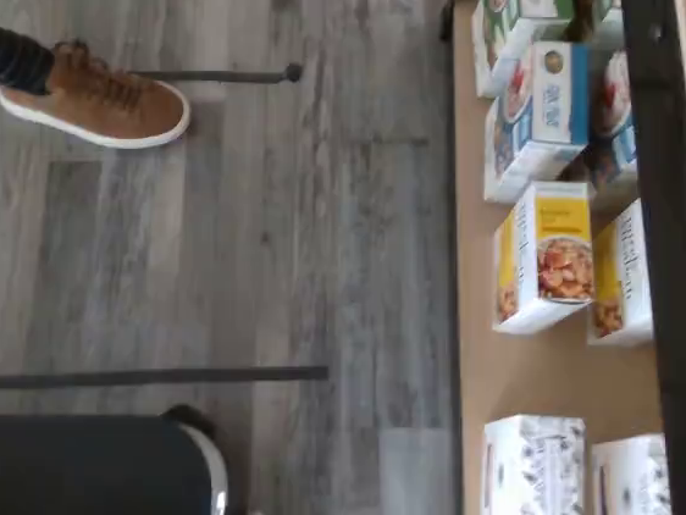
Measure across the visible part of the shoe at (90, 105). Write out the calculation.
Real size: about 11.6 cm
Edge pixels: (80, 137), (105, 64)
Apparent size = sqrt((105 - 80)^2 + (137 - 64)^2) = 77 px
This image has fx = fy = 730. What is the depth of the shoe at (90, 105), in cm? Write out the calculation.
Depth = focal length * real size / apparent size = 730 * 11.6 / 77 = 110.0 cm
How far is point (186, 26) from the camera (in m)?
1.214
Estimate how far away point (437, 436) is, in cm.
100.3
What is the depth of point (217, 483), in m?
0.697
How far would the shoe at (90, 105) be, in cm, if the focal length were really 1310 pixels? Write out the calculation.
Depth = focal length * real size / apparent size = 1310 * 11.6 / 77 = 197.4 cm
